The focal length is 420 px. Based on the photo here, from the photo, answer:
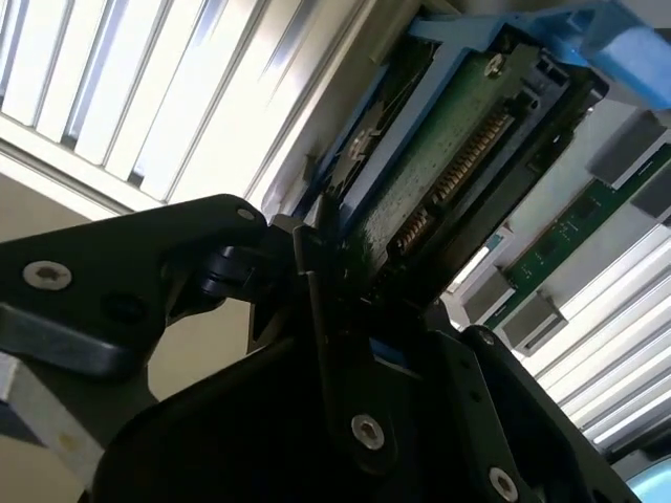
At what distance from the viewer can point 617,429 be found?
34.5 centimetres

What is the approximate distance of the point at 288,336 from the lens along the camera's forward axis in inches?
3.51

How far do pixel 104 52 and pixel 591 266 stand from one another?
1.016 feet

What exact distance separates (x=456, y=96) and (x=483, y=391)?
0.241ft

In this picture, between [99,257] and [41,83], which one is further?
[41,83]

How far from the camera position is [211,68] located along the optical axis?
0.712 ft

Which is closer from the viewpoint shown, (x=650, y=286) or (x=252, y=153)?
(x=252, y=153)

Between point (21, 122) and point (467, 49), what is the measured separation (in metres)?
0.249

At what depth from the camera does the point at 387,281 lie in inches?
4.29

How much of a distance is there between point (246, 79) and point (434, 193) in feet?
0.511

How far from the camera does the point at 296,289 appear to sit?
3.92 inches

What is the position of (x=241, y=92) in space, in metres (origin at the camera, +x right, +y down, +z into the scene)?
(-0.049, -0.084, 0.222)

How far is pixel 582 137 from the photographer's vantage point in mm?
221

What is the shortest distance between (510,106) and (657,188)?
191mm

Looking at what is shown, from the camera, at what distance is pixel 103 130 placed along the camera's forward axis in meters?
0.236

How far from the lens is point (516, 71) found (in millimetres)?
91

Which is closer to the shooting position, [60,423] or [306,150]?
[60,423]

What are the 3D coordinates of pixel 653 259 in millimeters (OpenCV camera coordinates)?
(205, 6, 264)

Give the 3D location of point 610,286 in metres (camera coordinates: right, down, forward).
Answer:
(0.185, 0.025, 0.275)

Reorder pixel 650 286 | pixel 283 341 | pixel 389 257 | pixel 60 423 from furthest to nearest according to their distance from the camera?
pixel 650 286 > pixel 389 257 > pixel 283 341 > pixel 60 423

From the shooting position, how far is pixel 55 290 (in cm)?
6.6

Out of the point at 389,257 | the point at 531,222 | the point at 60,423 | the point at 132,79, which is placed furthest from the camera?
the point at 531,222
